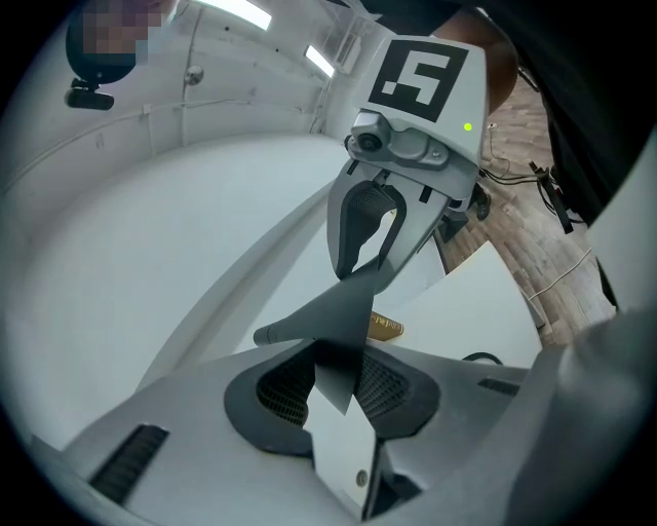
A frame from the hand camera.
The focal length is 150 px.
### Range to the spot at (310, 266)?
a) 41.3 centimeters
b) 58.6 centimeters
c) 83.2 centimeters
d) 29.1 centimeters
c) 83.2 centimeters

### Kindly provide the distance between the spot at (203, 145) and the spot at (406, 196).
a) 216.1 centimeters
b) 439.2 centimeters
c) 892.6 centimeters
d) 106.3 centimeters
a) 216.1 centimeters

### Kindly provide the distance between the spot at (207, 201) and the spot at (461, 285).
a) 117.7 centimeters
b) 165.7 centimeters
a) 117.7 centimeters

